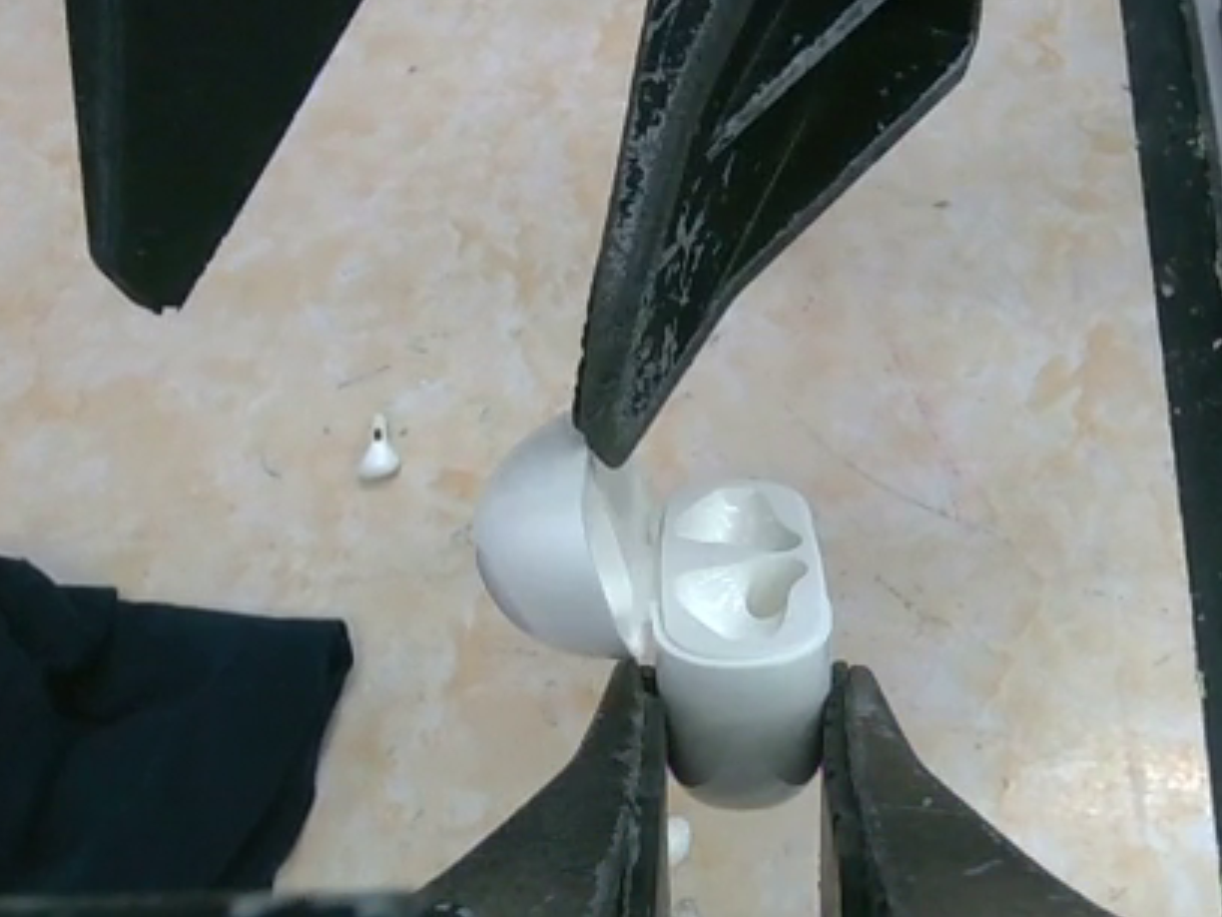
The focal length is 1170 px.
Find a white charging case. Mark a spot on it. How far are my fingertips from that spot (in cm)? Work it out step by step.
Where the fingertips would meet: at (759, 698), depth ≈ 14.9 cm
White charging case: at (699, 588), depth ≈ 12.7 cm
Forward = object depth - fingertip depth = 12.7 - 14.9 = -2.2 cm
Right of the fingertips ≈ -0.7 cm
Down from the fingertips ≈ -1.5 cm
Distance = √(forward² + right² + down²) = √((-2.2)² + (-0.7)² + (-1.5)²) = 2.8 cm
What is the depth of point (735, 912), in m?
0.10
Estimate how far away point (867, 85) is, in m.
0.15
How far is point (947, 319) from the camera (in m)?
0.48
